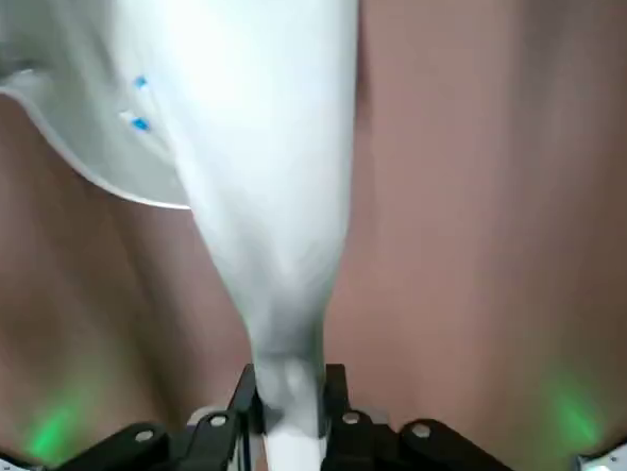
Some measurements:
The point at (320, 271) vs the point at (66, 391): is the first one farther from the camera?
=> no
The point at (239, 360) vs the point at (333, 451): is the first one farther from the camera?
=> yes
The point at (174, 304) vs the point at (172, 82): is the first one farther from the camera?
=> yes
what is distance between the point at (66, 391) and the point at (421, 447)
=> 64.8 centimetres
